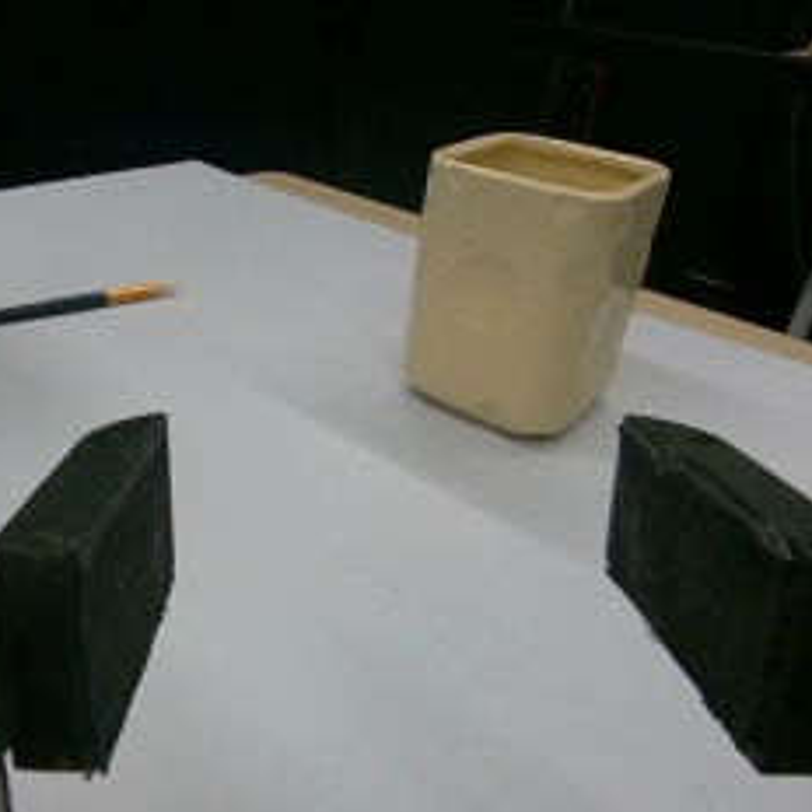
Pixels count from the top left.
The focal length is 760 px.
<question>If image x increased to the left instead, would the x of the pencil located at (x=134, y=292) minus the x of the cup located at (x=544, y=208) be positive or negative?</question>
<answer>positive</answer>
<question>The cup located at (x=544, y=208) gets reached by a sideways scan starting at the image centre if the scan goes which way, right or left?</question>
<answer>right</answer>
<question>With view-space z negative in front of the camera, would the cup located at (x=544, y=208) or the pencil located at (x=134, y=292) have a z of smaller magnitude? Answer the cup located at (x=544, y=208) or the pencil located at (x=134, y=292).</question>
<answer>the cup</answer>
